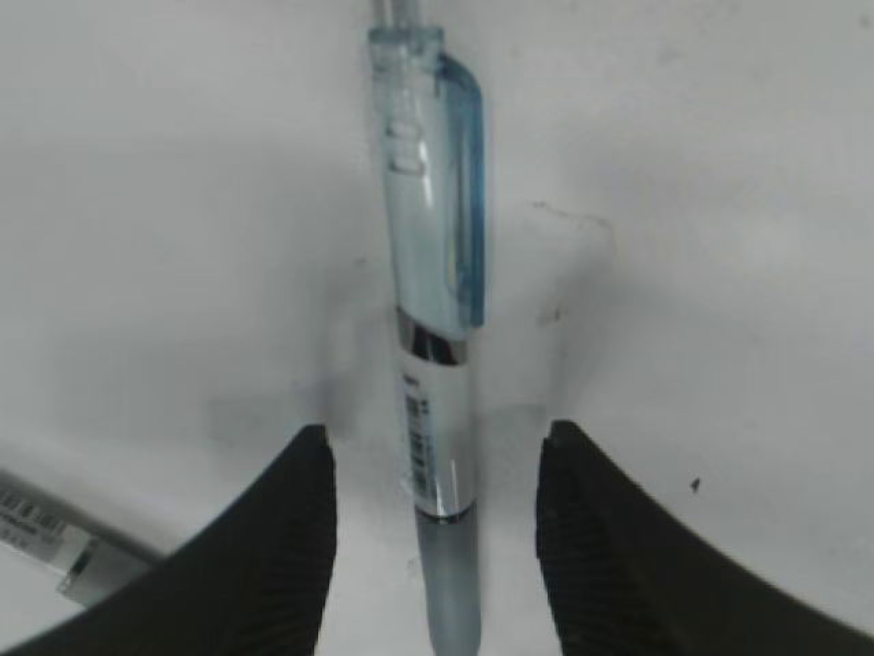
* **the pale blue pen camera depth:** 9 centimetres
* **fingers-to-pale blue pen vertical offset, tool frame:** 6 centimetres up
